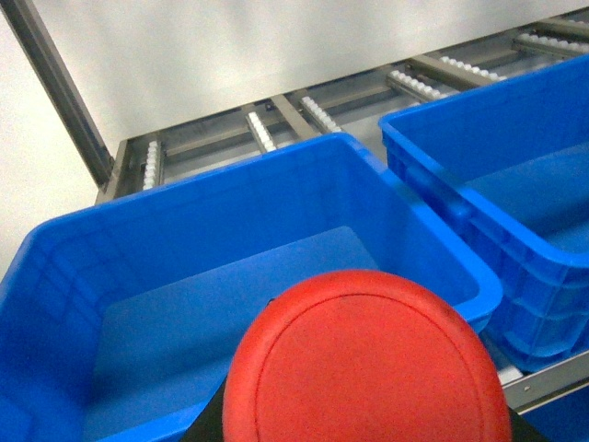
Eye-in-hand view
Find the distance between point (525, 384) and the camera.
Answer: 35.1 cm
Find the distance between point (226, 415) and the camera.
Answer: 6.1 cm
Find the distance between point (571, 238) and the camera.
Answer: 49.7 cm
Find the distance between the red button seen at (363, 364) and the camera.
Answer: 6.8 cm
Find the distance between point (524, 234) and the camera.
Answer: 29.8 cm
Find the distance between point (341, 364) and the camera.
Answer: 6.8 cm
